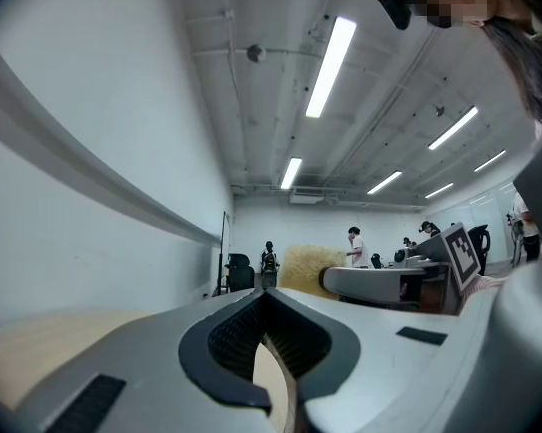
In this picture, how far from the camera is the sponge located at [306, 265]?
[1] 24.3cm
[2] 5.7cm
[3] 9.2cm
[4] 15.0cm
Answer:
[4]
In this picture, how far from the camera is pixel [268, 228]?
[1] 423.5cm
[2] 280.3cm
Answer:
[1]
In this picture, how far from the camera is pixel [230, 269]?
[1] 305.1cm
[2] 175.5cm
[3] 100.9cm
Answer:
[2]
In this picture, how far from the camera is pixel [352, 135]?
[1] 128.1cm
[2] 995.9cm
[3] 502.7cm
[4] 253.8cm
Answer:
[4]
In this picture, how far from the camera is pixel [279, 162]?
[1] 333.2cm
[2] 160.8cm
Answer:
[1]
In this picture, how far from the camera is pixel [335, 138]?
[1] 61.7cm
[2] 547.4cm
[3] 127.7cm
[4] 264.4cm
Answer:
[4]
